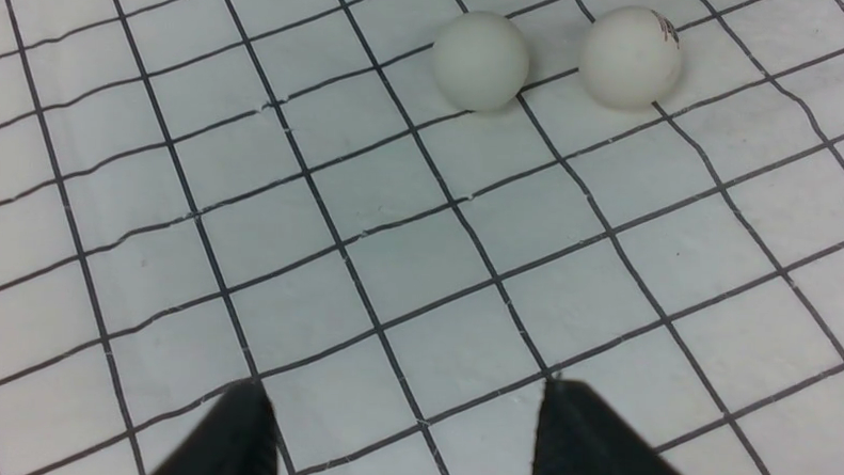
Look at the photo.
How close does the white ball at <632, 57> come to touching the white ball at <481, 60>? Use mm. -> roughly 21 mm
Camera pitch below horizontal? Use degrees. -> roughly 59 deg
